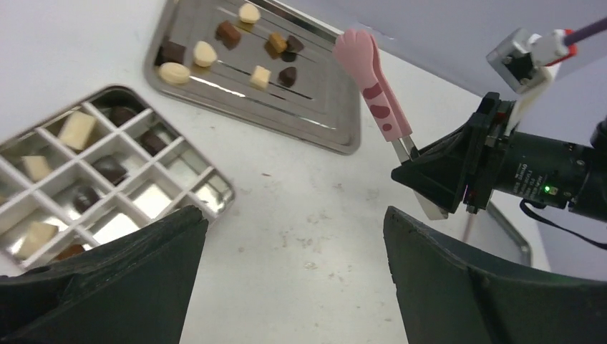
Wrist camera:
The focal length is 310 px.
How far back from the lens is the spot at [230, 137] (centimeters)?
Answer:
Roughly 43.2 centimeters.
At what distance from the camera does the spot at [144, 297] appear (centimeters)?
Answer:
Roughly 9.2 centimeters.
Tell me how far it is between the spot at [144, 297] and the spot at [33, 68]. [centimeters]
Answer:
Roughly 39.1 centimeters.
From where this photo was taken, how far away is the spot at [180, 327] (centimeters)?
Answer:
Roughly 11.9 centimeters.
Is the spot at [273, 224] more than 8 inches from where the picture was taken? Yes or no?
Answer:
Yes.
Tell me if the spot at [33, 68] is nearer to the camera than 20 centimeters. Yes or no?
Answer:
No.
